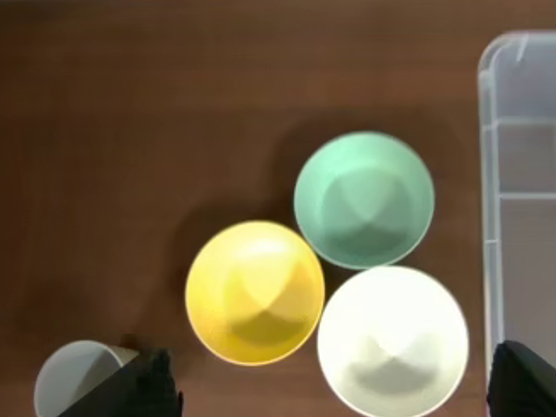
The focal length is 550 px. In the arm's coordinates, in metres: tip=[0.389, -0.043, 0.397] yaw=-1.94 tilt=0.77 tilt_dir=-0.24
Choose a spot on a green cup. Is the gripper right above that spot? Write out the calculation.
Green cup: pixel (363, 196)
Going straight down, the gripper lands at: (393, 355)
Error right in the picture ≈ -0.025 m
Error up in the picture ≈ 0.143 m
Picture right, in the arm's axes = (cos(yaw), sin(yaw)) = (cos(-1.94), sin(-1.94)) = (-0.361, -0.933)
Picture up, in the arm's axes = (-sin(yaw), cos(yaw)) = (0.933, -0.361)
Move = error right · picture right + error up · picture up = -0.025 · (-0.361, -0.933) + 0.143 · (0.933, -0.361) = (0.142, -0.028) m
Target = tip + move = (0.389, -0.043) + (0.142, -0.028) = (0.531, -0.071) m
Distance to move = √(0.142² + (-0.028)²) = 0.145 m
Lined up (within 0.02 m)? 0.145 ≥ 0.02, so no
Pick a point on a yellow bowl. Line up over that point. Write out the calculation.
Yellow bowl: pixel (257, 271)
Going straight down, the gripper lands at: (393, 355)
Error right in the picture ≈ -0.124 m
Error up in the picture ≈ 0.073 m
Picture right, in the arm's axes = (cos(yaw), sin(yaw)) = (cos(-1.94), sin(-1.94)) = (-0.361, -0.933)
Picture up, in the arm's axes = (-sin(yaw), cos(yaw)) = (0.933, -0.361)
Move = error right · picture right + error up · picture up = -0.124 · (-0.361, -0.933) + 0.073 · (0.933, -0.361) = (0.113, 0.089) m
Target = tip + move = (0.389, -0.043) + (0.113, 0.089) = (0.502, 0.046) m
Distance to move = √(0.113² + 0.089²) = 0.144 m
Lined up before the move (within 0.02 m)? 0.144 ≥ 0.02, so no
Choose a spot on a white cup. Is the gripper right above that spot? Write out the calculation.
White cup: pixel (84, 363)
Going straight down, the gripper lands at: (393, 355)
Error right in the picture ≈ -0.257 m
Error up in the picture ≈ -0.009 m
Picture right, in the arm's axes = (cos(yaw), sin(yaw)) = (cos(-1.94), sin(-1.94)) = (-0.361, -0.933)
Picture up, in the arm's axes = (-sin(yaw), cos(yaw)) = (0.933, -0.361)
Move = error right · picture right + error up · picture up = -0.257 · (-0.361, -0.933) + (-0.009) · (0.933, -0.361) = (0.084, 0.243) m
Target = tip + move = (0.389, -0.043) + (0.084, 0.243) = (0.473, 0.200) m
Distance to move = √(0.084² + 0.243²) = 0.257 m
Lined up (within 0.02 m)? 0.257 ≥ 0.02, so no
